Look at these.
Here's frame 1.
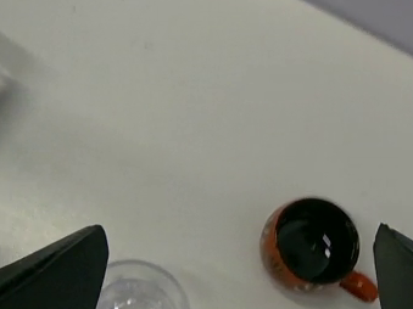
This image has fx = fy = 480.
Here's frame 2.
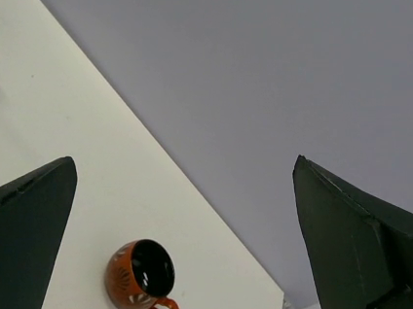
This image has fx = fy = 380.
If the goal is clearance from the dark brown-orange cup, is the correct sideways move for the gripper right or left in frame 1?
left
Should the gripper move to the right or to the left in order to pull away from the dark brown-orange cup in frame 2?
right
